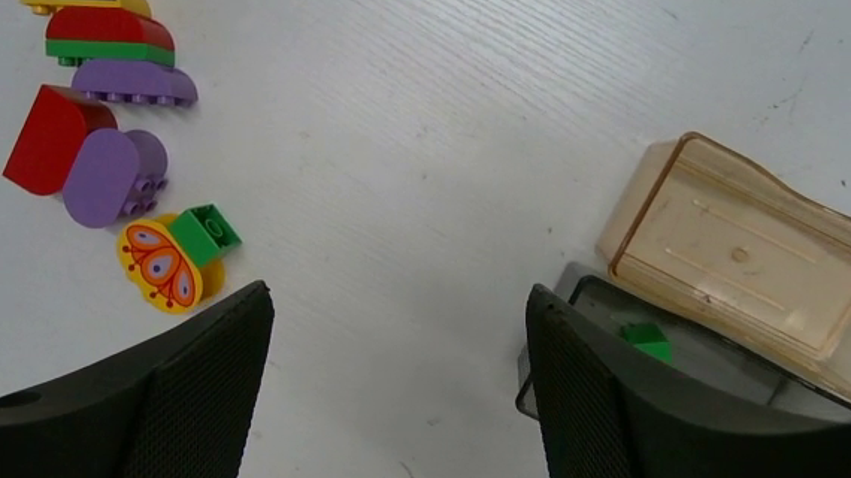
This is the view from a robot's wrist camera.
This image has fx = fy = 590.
[request] Were the wrist camera rolled upside down about its lens axis, would the green lego at (203,233) show up to the left or right of the red block at (60,118)?
[reply] left
[request] Holding the purple rounded block at (117,177) still, which way must the gripper be shifted, right or left as the camera sees it, to end up at the purple rounded block at (117,177)?
[reply] left
[request] To help someone find the red block at (60,118), should I tell them to look right of the green lego at (203,233) in the image?
[reply] no
